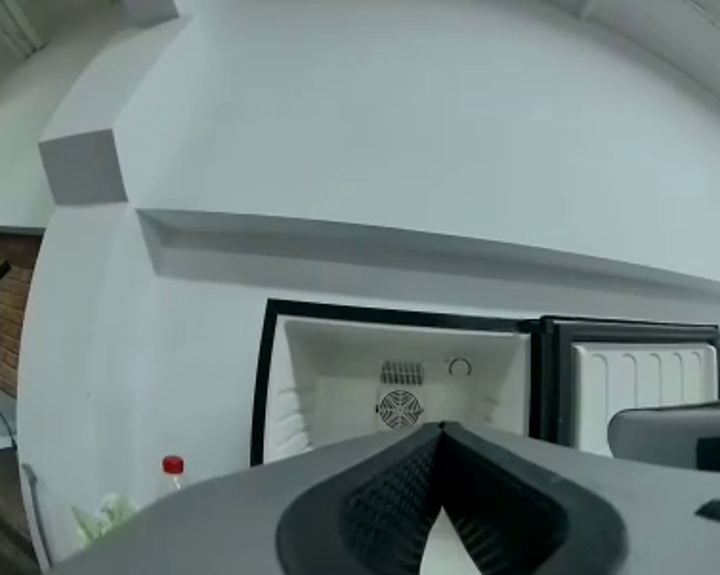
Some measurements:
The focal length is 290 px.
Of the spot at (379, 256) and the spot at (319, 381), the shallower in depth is the spot at (319, 381).
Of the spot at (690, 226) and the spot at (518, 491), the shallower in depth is the spot at (518, 491).
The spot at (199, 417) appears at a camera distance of 73.3cm.
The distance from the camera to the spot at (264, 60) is 82.9cm.
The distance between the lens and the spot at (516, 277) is 76.8cm.
